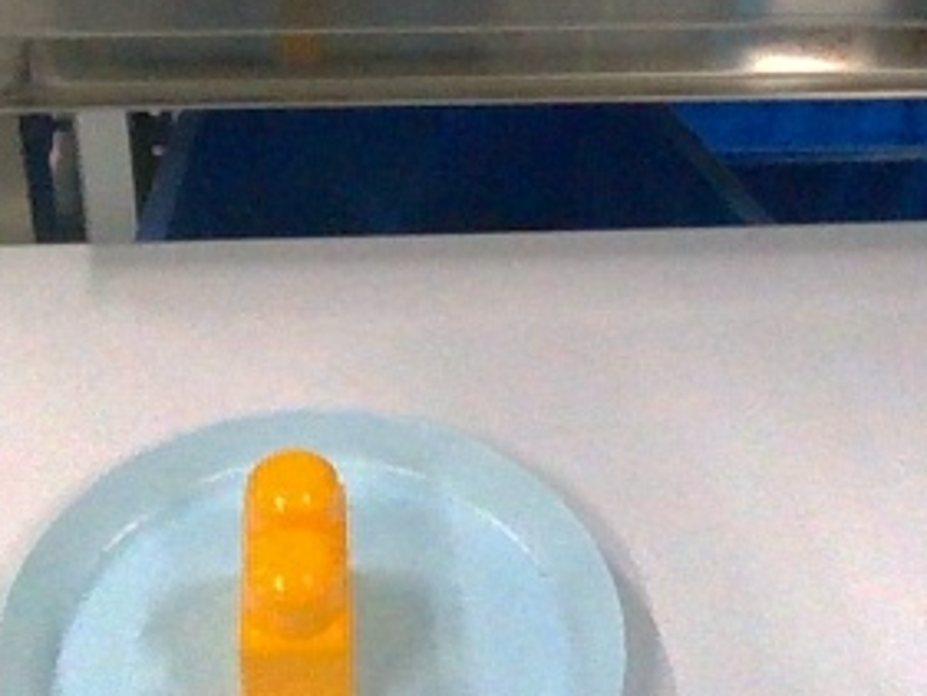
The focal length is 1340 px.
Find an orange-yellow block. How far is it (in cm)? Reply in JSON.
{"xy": [295, 644], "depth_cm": 35.8}
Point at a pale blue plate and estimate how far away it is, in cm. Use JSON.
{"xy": [486, 588], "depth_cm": 42.2}
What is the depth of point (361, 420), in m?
0.466
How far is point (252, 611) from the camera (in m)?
0.359
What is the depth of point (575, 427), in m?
0.492
